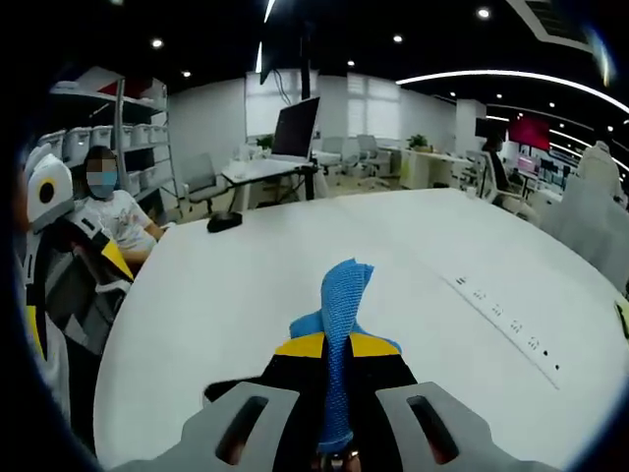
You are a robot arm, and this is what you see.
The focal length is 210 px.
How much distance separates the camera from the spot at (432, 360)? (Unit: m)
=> 0.177 m
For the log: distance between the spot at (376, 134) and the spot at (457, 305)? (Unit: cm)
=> 510.7 cm
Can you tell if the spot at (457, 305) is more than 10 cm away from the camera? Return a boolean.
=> True
